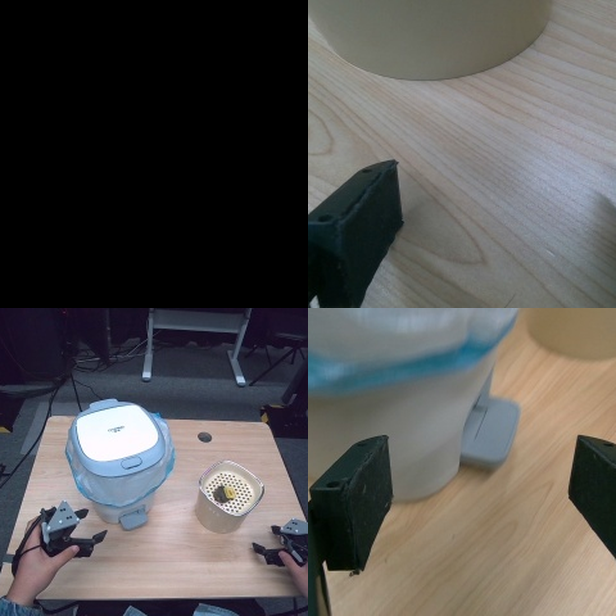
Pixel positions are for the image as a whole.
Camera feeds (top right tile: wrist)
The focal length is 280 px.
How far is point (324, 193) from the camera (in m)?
0.105
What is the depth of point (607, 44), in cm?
14.4
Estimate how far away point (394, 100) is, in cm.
12.7
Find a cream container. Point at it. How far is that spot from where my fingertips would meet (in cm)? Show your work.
Where the fingertips would meet: at (509, 170), depth ≈ 11.2 cm
Cream container: at (434, 39), depth ≈ 11.3 cm
Ahead = object depth - fingertip depth = 11.3 - 11.2 = 0.1 cm
Right of the fingertips ≈ -3.0 cm
Down from the fingertips ≈ -5.3 cm
Total distance = √(ahead² + right² + down²) = √(0.1² + (-3.0)² + (-5.3)²) = 6.1 cm
